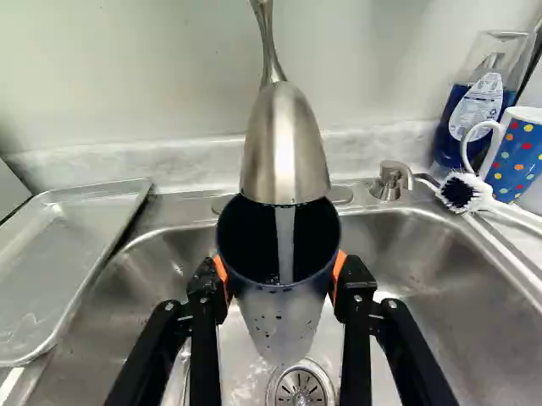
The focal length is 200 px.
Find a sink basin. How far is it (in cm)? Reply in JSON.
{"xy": [428, 258], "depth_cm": 36.8}
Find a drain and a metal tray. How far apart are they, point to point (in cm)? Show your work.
Drain: pixel (303, 384), depth ≈ 34.8 cm
Metal tray: pixel (61, 236), depth ≈ 34.0 cm
Difference in the image plane ≈ 48.6 cm
Depth difference = 34.8 - 34.0 = 0.8 cm
Straight-line distance = sqrt(difference in the image plane^2 + depth difference^2) = sqrt(48.6^2 + 0.8^2) = 48.6 cm
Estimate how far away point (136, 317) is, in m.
0.30
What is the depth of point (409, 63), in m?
0.35
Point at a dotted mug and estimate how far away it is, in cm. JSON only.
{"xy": [511, 167], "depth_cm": 30.0}
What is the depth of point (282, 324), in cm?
12.5
